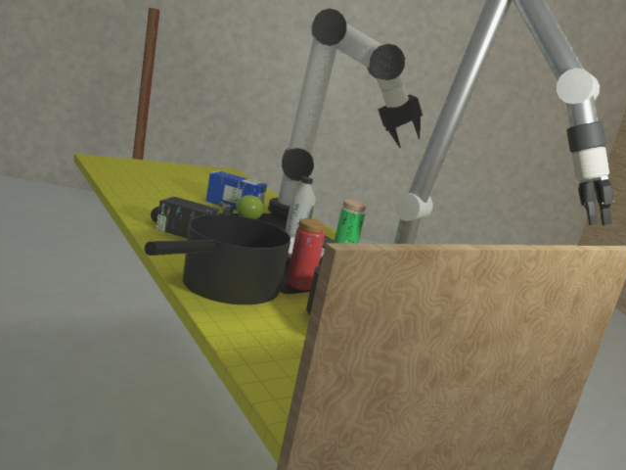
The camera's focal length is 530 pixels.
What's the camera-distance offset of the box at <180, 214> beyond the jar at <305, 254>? 19 centimeters.
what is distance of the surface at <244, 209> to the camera 151 centimeters.
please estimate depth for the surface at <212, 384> 213 centimeters.
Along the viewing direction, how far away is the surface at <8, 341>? 216 centimeters.
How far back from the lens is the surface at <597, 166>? 95 centimeters.
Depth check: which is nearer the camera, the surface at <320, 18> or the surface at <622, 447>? The surface at <320, 18>.
